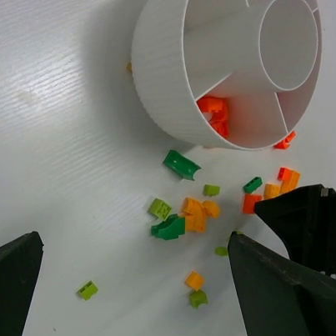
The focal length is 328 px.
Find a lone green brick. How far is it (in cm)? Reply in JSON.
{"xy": [88, 289], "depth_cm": 30.8}
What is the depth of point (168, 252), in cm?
35.4
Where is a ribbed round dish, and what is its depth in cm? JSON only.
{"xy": [163, 75], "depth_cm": 23.2}
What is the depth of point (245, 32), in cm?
21.5
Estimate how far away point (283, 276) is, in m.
0.092
